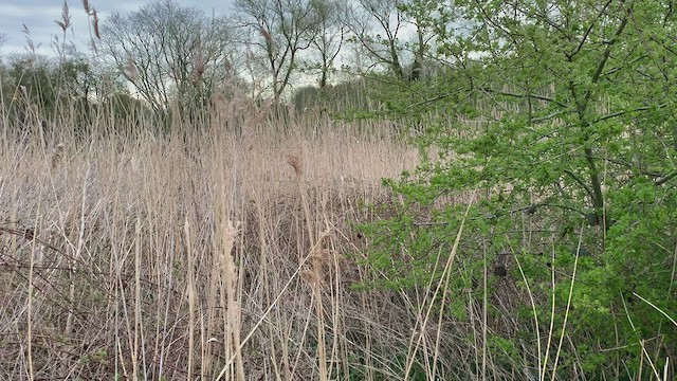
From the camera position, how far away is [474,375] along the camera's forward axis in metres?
2.18

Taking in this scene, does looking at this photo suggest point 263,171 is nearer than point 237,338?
No

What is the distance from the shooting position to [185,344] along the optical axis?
2012 millimetres

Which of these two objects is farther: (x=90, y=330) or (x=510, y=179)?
(x=90, y=330)

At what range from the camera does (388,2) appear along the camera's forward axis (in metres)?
15.9

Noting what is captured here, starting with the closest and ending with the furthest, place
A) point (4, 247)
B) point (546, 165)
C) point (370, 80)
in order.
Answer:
point (546, 165)
point (4, 247)
point (370, 80)

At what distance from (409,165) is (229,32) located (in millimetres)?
1598

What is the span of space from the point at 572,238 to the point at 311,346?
1159mm

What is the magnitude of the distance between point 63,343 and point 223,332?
20.3 inches

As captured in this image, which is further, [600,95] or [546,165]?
[600,95]

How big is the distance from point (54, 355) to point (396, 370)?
1.21 meters

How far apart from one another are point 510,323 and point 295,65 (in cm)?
198

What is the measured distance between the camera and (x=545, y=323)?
7.59ft

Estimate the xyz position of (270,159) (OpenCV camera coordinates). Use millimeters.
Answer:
(-447, -204, 3904)

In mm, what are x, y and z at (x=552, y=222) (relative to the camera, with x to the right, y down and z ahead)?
(806, 121, 2242)

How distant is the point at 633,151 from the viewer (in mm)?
1856

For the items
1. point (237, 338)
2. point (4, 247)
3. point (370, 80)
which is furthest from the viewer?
point (370, 80)

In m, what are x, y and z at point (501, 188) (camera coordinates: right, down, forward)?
(0.54, -0.01, 1.96)

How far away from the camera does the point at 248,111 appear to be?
1085mm

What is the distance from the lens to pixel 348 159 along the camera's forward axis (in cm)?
427

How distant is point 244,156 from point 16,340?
1094 mm

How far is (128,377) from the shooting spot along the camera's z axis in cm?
162

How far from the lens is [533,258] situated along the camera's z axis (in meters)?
1.67
